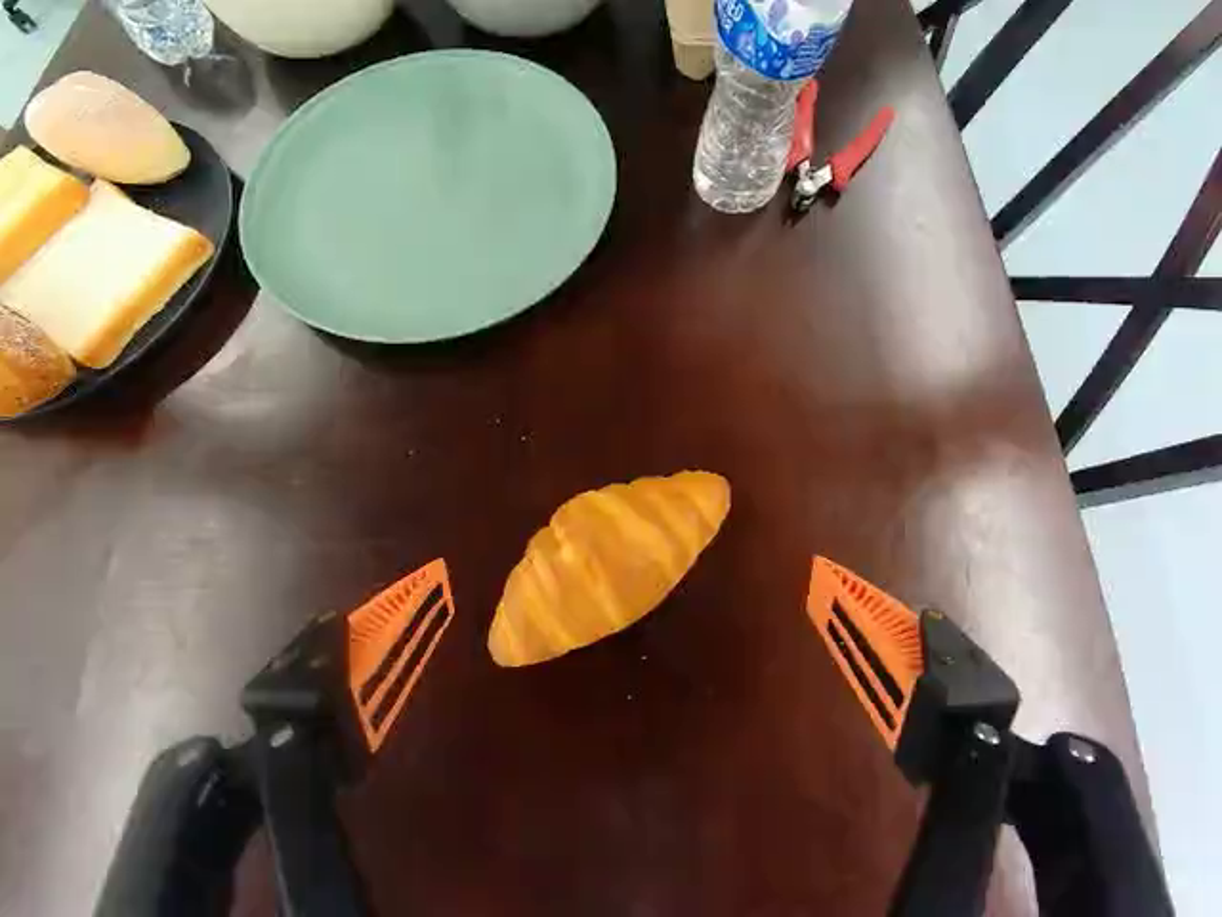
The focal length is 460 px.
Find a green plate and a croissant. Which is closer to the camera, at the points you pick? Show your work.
Green plate: at (434, 191), depth ≈ 31.3 cm
Croissant: at (621, 543), depth ≈ 20.8 cm
Compare the depths: 20.8 < 31.3
Answer: croissant
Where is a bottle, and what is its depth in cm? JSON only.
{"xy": [774, 42], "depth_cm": 21.3}
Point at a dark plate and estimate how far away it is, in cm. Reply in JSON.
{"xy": [197, 199], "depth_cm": 31.2}
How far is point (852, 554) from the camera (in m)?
0.248
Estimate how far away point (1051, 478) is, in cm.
25.9
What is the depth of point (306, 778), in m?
0.096
